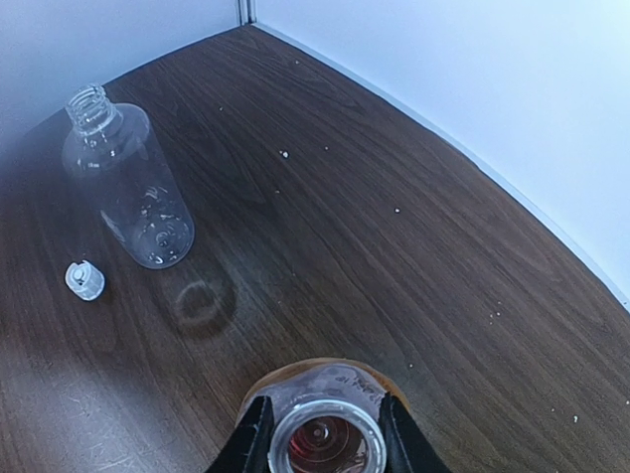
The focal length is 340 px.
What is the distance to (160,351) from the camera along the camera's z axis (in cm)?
25.1

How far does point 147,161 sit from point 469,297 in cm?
28.7

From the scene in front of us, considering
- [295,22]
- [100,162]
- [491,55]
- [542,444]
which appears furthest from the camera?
[295,22]

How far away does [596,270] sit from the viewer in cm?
30.4

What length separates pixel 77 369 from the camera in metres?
0.234

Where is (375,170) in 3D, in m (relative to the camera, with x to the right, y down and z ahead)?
(0.066, -0.072, 0.362)

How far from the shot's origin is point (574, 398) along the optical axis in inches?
9.02

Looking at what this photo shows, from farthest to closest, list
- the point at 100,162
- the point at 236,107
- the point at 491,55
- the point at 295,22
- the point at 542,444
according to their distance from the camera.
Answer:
the point at 295,22 → the point at 236,107 → the point at 491,55 → the point at 542,444 → the point at 100,162

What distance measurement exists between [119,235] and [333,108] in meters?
0.301

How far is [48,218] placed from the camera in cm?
31.5

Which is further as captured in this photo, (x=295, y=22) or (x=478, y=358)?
(x=295, y=22)

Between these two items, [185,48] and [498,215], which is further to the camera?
[185,48]

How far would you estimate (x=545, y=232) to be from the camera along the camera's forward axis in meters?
0.329

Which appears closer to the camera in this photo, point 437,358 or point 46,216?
point 437,358

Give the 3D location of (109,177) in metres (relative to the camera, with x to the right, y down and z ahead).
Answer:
(-0.133, -0.038, 0.188)

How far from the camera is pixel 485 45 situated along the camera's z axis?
0.976 ft

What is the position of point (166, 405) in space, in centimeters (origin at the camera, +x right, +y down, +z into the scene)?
(-11.9, 13.5, 22.8)

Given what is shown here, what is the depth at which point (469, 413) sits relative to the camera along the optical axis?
0.230 metres

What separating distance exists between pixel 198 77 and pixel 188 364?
1.361 ft

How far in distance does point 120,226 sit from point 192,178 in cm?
12.8

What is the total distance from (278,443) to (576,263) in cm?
38.6

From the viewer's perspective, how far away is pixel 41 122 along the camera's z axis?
0.412 metres

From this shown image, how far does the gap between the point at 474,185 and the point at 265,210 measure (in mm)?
237
